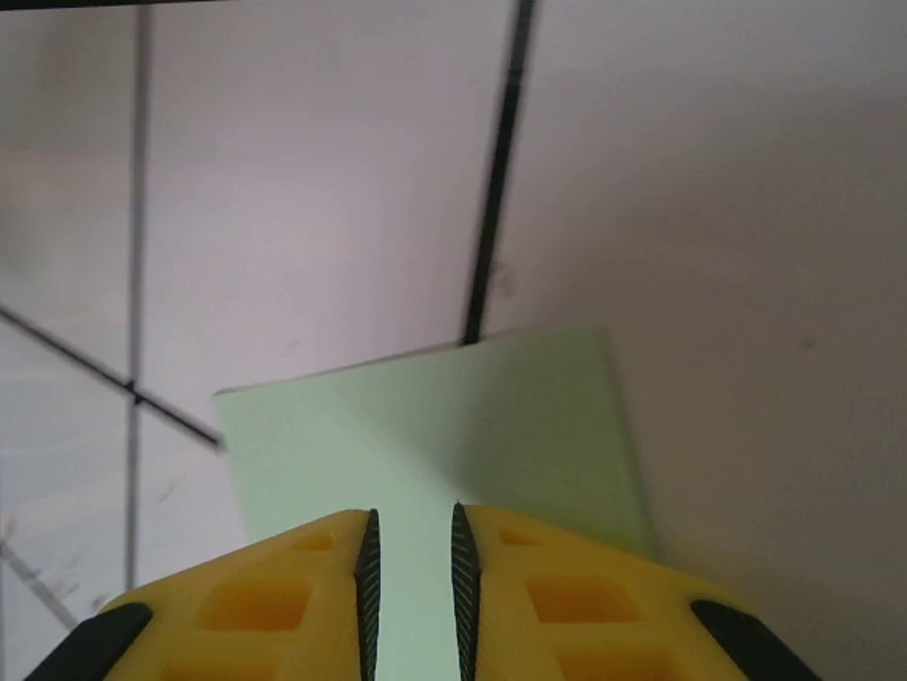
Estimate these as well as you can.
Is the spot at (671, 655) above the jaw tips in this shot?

No.

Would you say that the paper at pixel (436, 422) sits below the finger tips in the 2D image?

No.

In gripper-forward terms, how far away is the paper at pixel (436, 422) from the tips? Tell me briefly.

The approach-axis offset between the TCP and the paper at pixel (436, 422) is 0.020 m.

